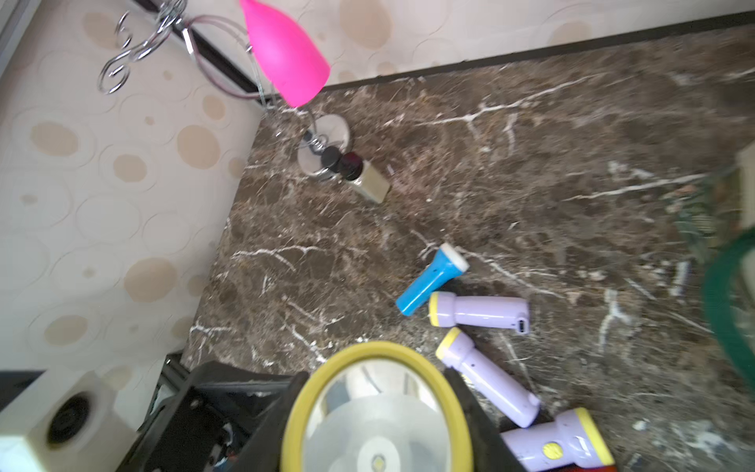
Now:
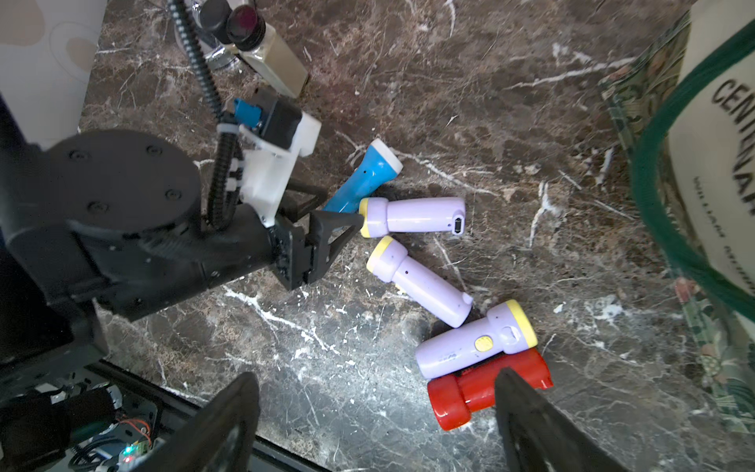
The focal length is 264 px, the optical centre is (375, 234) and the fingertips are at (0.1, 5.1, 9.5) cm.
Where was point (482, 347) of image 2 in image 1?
[551, 455]
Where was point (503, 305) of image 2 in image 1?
[572, 413]
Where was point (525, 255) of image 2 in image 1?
[596, 361]
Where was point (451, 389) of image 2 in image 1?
out of view
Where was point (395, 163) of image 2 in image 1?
[462, 265]
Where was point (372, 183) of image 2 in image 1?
[441, 279]
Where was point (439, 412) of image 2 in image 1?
out of view
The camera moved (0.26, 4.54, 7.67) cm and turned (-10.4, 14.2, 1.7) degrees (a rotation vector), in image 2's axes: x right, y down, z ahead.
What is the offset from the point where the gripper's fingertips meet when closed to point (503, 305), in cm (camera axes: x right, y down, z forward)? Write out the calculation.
In image 1: (572, 413)
Lens distortion: small
Corrected for the turn = (572, 413) rotated by (10.4, -14.2, -1.7) degrees = (476, 329)
Shift in x = 476 - 503 = -27 px
Pixels from centre = 476 - 375 = 101 px
Depth = (focal length * move right - pixels from centre * move ahead) / shift = (264 * 0.26 - 101 * 7.67) / (-27) = (68.64 - 774.67) / (-27) = -706.03 / (-27) = 26.1 cm
Right of the camera ≈ 12.7 cm
Down from the camera ≈ 6.6 cm
Offset = (right, down, depth) - fingertips = (12.7, 6.6, 26.1) - (0.1, 5.1, 9.5) = (12.6, 1.5, 16.6) cm
Would the fingertips close on that exact spot? no
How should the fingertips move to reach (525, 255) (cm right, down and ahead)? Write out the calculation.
In image 1: (596, 361)
Lens distortion: small, but non-square pixels can throw off triangulation
Depth by eye ≈ 29.8 cm
Right of the camera ≈ 16.9 cm
Down from the camera ≈ 2.2 cm
Offset = (right, down, depth) - fingertips = (16.9, 2.2, 29.8) - (0.1, 5.1, 9.5) = (16.8, -2.9, 20.3) cm
Would the fingertips close on that exact spot? no
